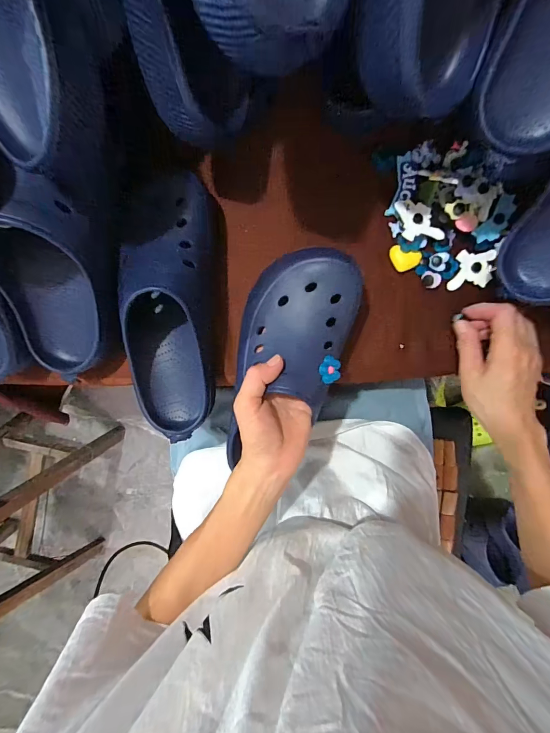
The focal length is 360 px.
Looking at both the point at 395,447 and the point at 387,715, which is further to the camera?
the point at 395,447

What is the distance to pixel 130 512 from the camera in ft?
3.654

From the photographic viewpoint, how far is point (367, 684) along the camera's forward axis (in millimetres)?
203

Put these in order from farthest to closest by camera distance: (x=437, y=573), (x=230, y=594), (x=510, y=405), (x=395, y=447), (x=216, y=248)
(x=395, y=447) → (x=216, y=248) → (x=510, y=405) → (x=437, y=573) → (x=230, y=594)

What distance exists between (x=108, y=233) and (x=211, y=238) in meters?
0.099

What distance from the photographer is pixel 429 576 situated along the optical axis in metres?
0.298

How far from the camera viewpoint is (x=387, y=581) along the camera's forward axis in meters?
0.291

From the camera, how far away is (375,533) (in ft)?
1.163

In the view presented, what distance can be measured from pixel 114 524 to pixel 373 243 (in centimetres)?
115.7

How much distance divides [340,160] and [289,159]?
2.14 inches

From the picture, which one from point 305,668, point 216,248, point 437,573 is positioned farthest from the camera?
point 216,248

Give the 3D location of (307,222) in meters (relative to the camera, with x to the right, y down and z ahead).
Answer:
(0.036, -0.160, 0.407)

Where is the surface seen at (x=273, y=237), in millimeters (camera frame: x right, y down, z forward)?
(-2, -144, 407)

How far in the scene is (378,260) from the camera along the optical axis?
1.315ft

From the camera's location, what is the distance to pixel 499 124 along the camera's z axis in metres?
0.287

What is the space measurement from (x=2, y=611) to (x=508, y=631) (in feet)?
3.233

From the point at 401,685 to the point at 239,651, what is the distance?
0.103 metres

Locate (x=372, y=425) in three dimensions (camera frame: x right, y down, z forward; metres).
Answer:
(0.136, 0.082, 0.498)

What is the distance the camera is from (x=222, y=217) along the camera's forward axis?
0.395 metres

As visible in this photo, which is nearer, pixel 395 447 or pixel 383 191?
pixel 383 191

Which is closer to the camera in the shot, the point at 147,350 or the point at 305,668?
the point at 305,668

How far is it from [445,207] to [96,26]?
341mm

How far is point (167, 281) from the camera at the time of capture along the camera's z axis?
320 mm
